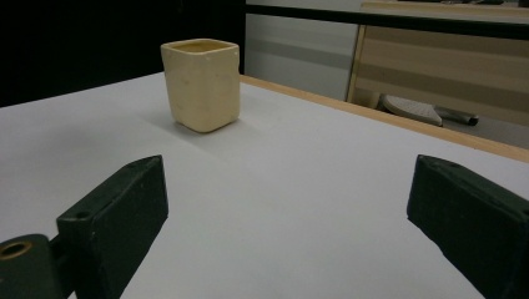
Let's figure out how wide the cream square cup at (201, 60) is. A rough figure will do. Tell me briefly.
10 cm
